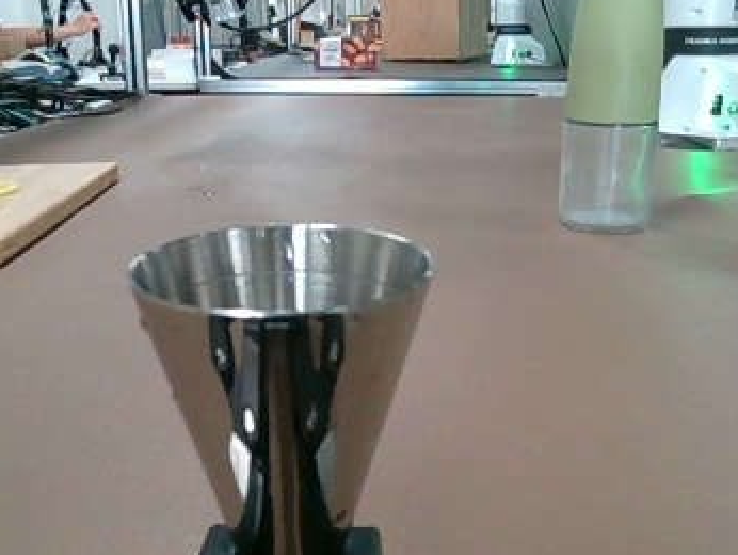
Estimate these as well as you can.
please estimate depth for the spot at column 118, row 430 13.2 in
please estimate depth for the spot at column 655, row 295 19.8 in
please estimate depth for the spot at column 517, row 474 12.0 in
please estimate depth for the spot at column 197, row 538 10.4 in
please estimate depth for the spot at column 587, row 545 10.4 in
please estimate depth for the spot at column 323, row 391 4.4 in
